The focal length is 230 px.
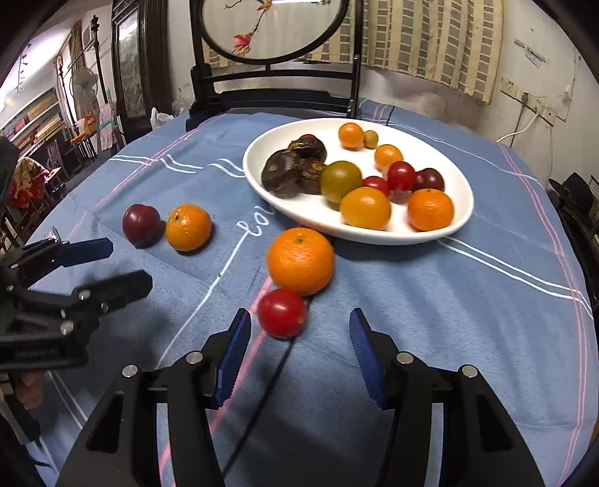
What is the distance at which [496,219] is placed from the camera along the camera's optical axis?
214 mm

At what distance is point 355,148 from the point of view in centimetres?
29.1

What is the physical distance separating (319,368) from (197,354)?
0.077 meters

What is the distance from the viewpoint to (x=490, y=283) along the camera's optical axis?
6.18 inches

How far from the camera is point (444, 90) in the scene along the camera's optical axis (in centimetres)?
65.4

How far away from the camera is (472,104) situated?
0.625 meters

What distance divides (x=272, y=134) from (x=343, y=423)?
305mm

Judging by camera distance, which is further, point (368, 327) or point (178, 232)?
point (178, 232)

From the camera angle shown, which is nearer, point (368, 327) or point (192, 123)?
point (368, 327)

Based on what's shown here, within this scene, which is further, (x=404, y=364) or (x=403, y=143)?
(x=403, y=143)

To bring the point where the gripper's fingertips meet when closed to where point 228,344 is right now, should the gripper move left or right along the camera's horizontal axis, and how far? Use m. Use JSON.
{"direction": "left", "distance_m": 0.030}

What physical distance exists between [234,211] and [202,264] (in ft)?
0.209

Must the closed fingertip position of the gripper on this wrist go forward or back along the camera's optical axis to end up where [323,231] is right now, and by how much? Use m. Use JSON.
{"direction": "forward", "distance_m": 0.035}

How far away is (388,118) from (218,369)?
522mm

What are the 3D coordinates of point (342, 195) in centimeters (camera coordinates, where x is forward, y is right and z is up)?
(18.7, 3.5, 5.0)

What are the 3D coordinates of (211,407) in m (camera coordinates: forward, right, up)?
(0.061, -0.030, -0.051)

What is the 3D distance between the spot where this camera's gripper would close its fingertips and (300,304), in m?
0.008

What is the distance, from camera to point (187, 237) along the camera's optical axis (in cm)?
17.0

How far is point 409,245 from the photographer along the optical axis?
184 mm

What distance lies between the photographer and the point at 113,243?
0.189m

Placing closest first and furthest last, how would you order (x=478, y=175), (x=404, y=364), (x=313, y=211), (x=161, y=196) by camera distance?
(x=404, y=364)
(x=313, y=211)
(x=161, y=196)
(x=478, y=175)

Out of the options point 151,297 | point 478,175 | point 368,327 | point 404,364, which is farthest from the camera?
point 478,175

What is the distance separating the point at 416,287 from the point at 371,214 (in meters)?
0.065

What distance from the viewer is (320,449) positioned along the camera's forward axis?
3.66 inches

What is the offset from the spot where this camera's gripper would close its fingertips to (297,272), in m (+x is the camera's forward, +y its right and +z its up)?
(0.008, -0.003, 0.026)

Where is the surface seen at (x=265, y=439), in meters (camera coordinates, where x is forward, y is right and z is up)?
(0.098, -0.020, -0.103)
